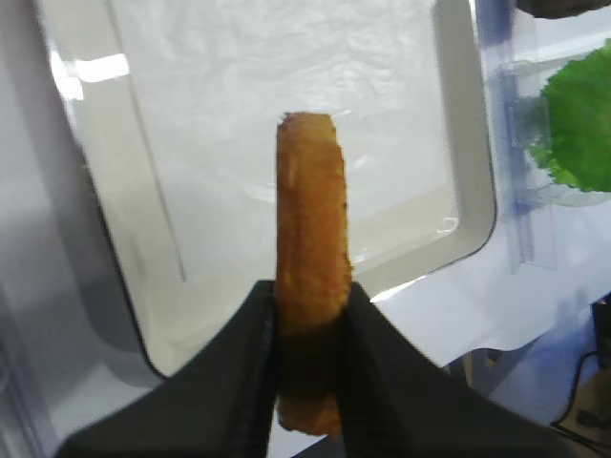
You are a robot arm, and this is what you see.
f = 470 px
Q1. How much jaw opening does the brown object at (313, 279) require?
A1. around 0.016 meters

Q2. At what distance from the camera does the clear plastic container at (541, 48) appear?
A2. around 0.369 meters

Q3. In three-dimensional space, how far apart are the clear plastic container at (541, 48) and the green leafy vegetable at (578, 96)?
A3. around 0.059 meters

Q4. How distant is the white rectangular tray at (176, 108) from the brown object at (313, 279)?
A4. around 0.187 meters

